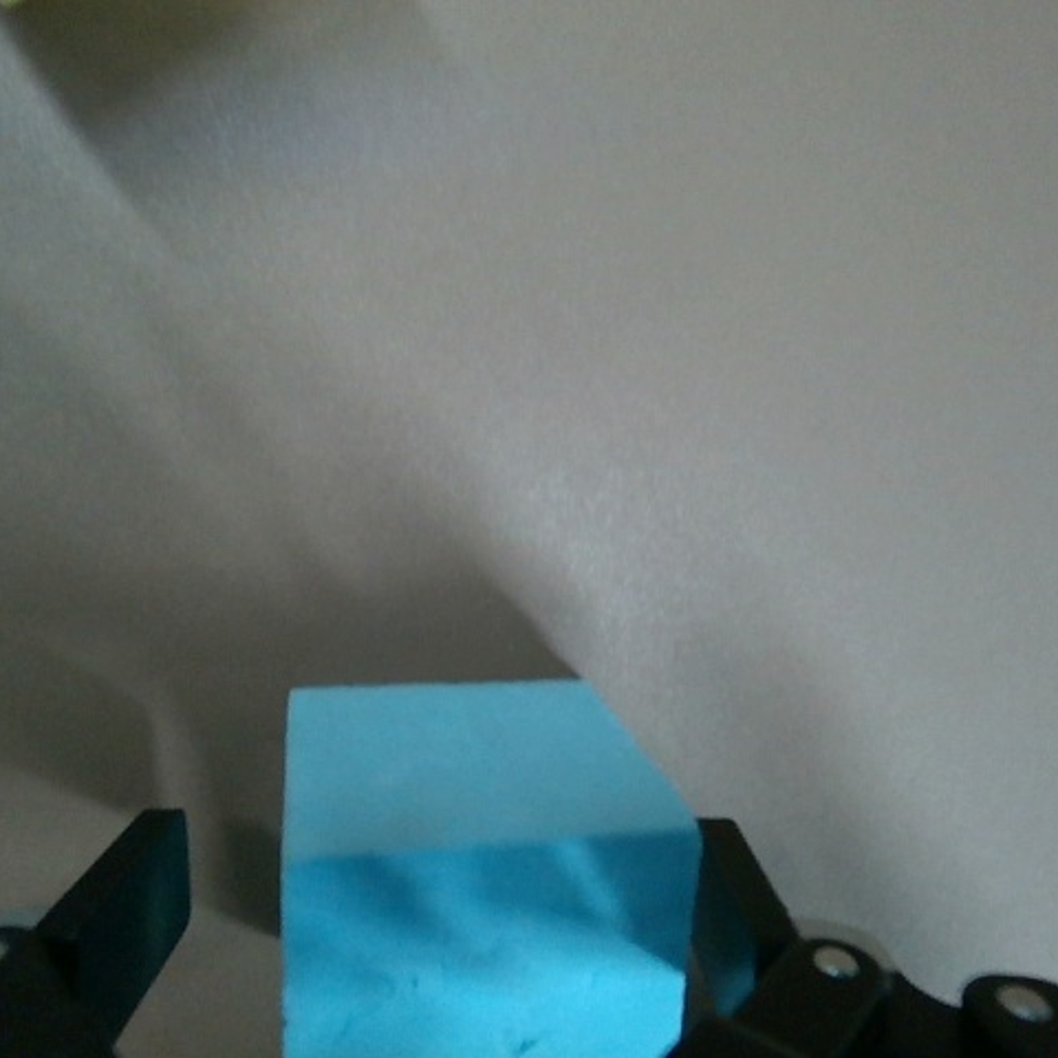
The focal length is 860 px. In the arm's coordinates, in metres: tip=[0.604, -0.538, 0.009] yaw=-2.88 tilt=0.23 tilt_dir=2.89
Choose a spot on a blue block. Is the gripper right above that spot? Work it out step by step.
Blue block: pixel (477, 882)
Going straight down, the gripper lands at: (440, 861)
Offset right in the image ≈ 0.000 m
Offset up in the image ≈ 0.023 m (measured parallel to the ground, though from here the point appears below the landing spot)
Image right, in the arm's axes = (cos(yaw), sin(yaw)) = (cos(-2.88), sin(-2.88)) = (-0.966, -0.259)
Image up, in the arm's axes = (-sin(yaw), cos(yaw)) = (0.259, -0.966)
Move = offset right × image right + offset up × image up = 0.000 × (-0.966, -0.259) + 0.023 × (0.259, -0.966) = (0.006, -0.022) m
New position = tip + move = (0.604, -0.538) + (0.006, -0.022) = (0.610, -0.560) m
Length of the move = √(0.006² + (-0.022)²) = 0.023 m
Lined up (within 0.02 m)? 0.023 ≥ 0.02, so no
